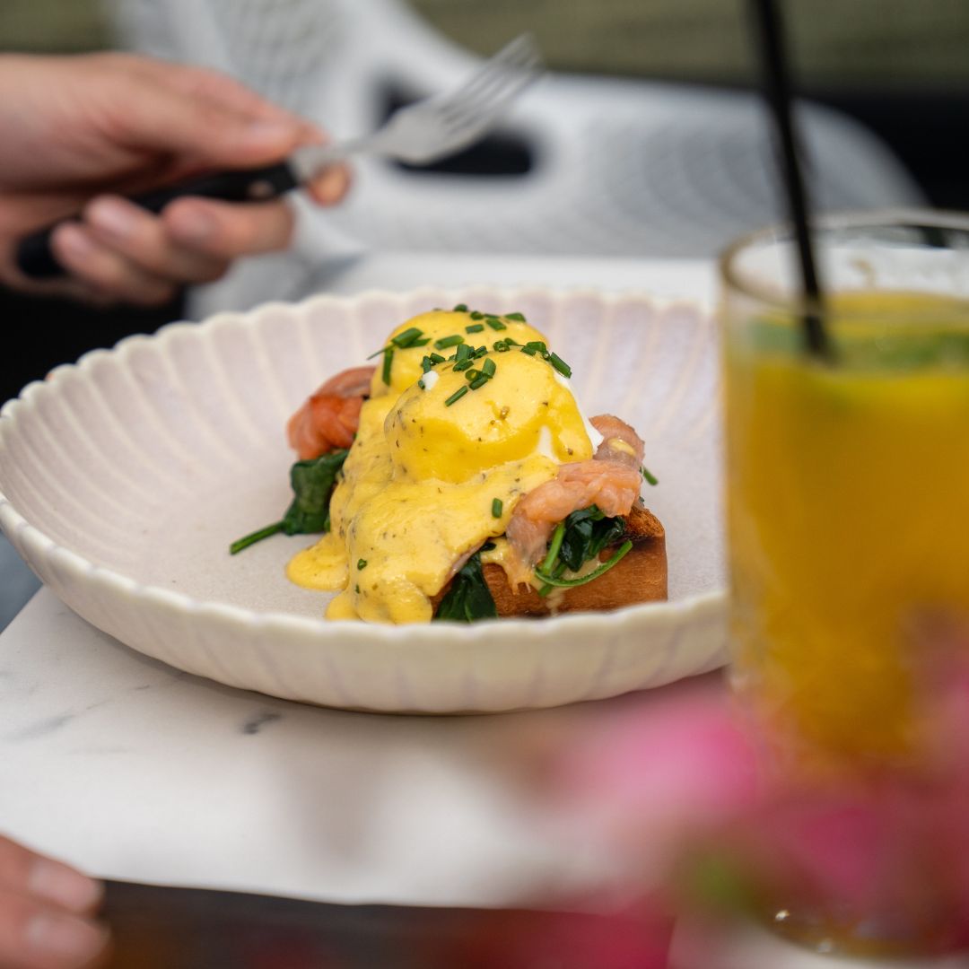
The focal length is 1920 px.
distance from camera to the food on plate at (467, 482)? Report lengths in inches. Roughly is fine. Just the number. 20
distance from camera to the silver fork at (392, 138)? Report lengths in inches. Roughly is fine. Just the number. 28
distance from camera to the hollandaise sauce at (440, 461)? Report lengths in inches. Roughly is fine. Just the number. 20
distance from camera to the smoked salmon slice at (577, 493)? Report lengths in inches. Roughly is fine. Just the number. 19
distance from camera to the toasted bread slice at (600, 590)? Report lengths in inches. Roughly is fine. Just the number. 19
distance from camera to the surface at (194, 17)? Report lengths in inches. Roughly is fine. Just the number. 39
